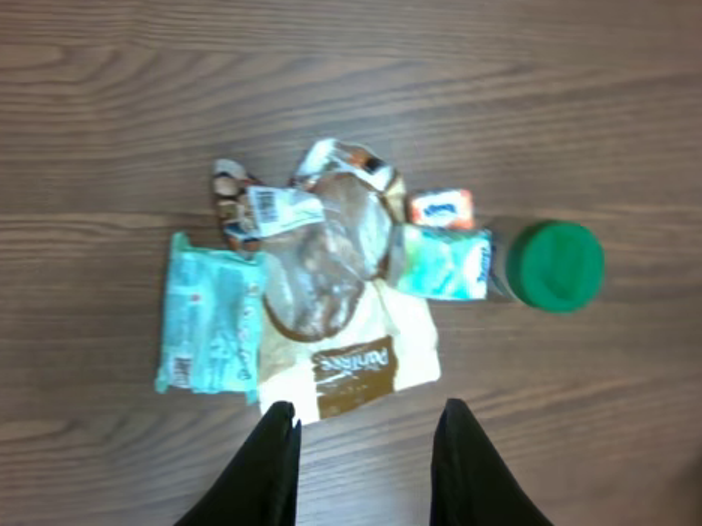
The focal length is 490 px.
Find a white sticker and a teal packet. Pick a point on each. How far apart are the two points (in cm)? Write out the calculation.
White sticker: at (288, 209), depth ≈ 35.1 cm
Teal packet: at (215, 280), depth ≈ 35.8 cm
Difference across the image ≈ 7.6 cm
Depth difference = 35.8 − 35.1 = 0.7 cm
Distance = √(difference across the image² + depth difference²) = √(7.6² + 0.7²) = 7.6 cm
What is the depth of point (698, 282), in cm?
45.9
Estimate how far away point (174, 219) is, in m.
0.380
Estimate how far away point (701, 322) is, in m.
0.464
